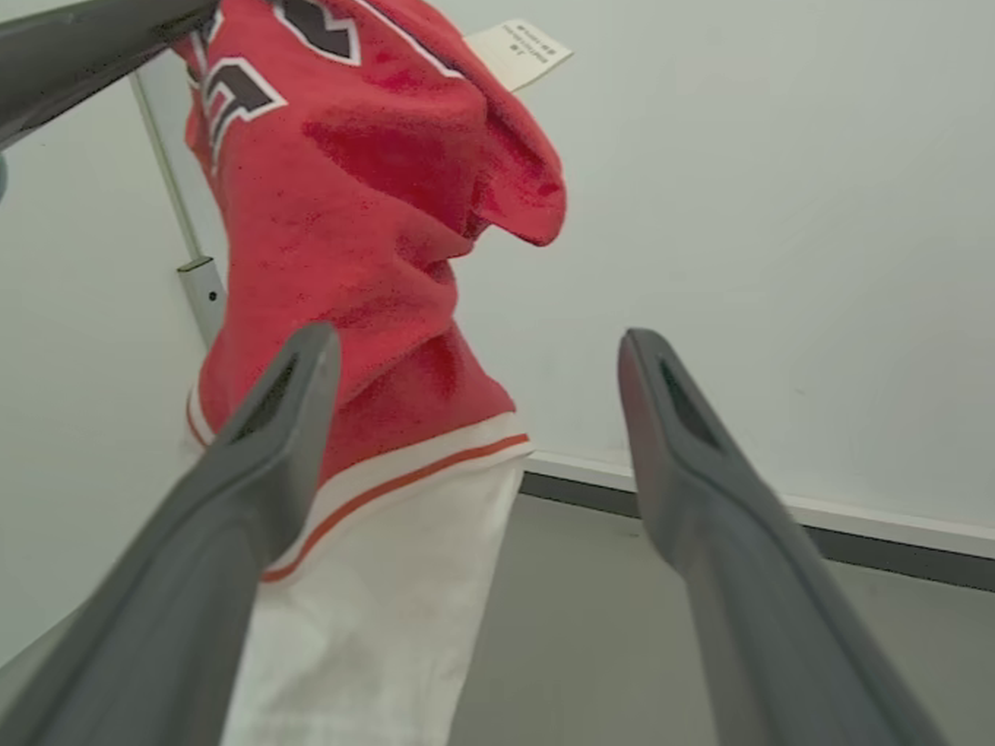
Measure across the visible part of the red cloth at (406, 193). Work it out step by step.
Actual size ≈ 9.7 cm
Opposite edges: (226, 219), (560, 171)
Size in pixels = √((560 − 226)² + (219 − 171)²) = 337 px
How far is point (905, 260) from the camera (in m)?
0.59
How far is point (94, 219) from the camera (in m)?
0.80
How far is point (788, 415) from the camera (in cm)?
70.6
